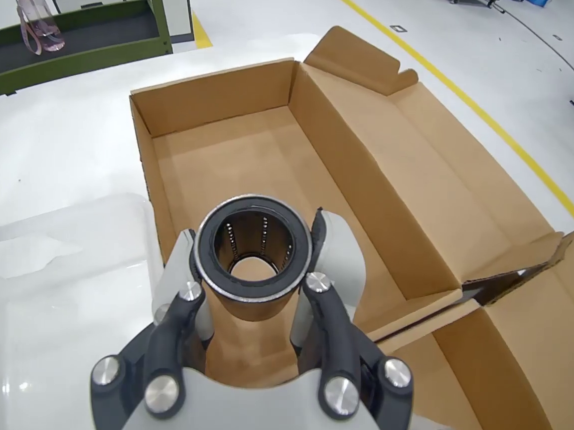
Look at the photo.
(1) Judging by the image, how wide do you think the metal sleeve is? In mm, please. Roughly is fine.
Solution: 50 mm
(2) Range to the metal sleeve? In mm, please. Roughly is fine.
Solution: 95 mm
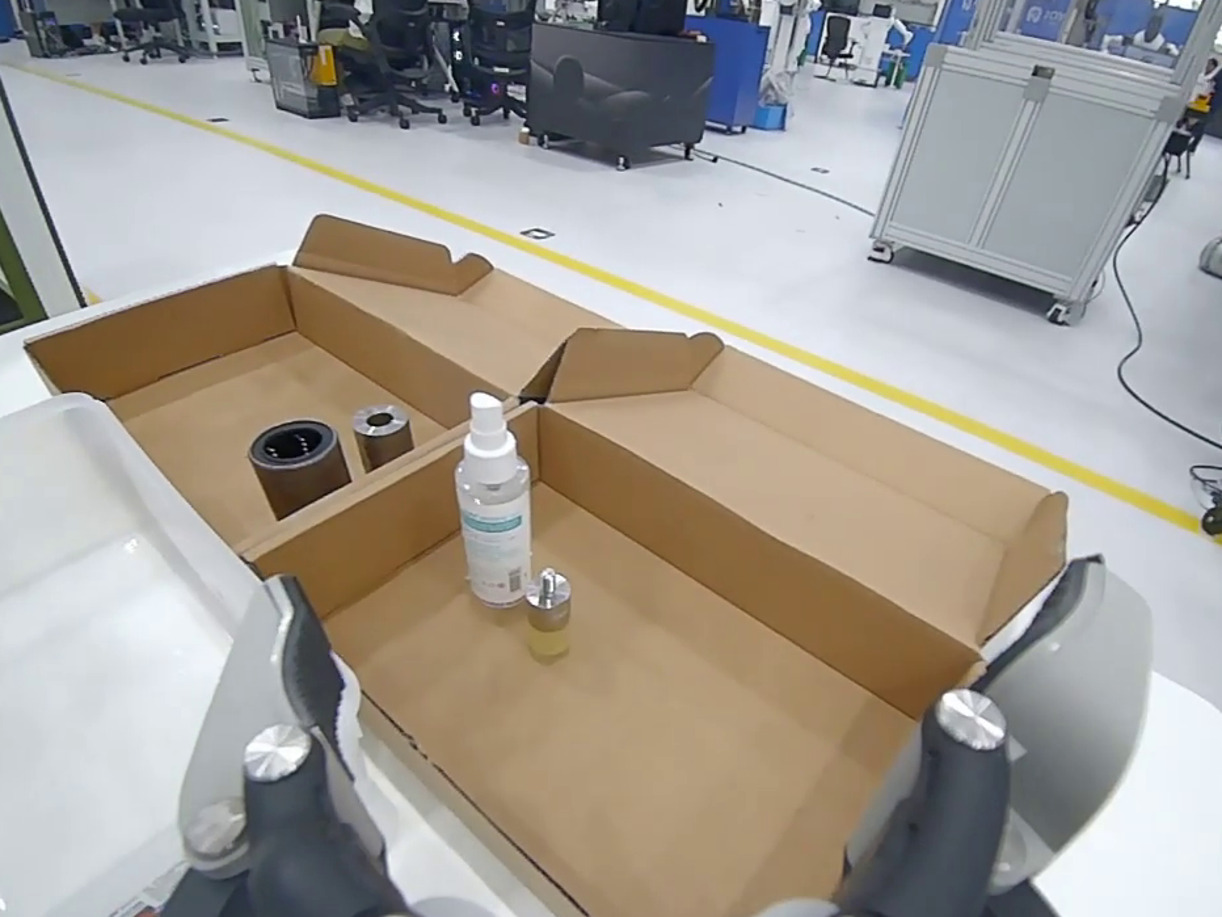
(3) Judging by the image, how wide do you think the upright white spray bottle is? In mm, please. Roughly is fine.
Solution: 39 mm
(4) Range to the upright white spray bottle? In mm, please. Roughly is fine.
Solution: 344 mm
